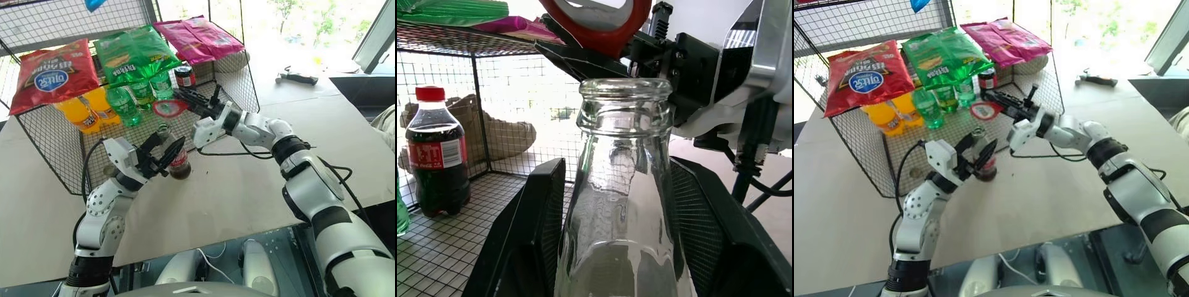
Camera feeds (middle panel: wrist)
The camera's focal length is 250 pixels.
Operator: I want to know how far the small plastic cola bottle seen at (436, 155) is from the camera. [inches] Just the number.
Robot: 11.3
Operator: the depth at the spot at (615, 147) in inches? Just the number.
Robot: 3.1
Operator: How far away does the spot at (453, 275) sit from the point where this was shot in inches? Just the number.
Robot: 8.7
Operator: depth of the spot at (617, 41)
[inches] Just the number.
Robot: 4.3
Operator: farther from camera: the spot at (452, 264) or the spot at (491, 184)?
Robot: spot at (491, 184)
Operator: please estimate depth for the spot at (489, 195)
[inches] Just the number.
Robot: 14.4
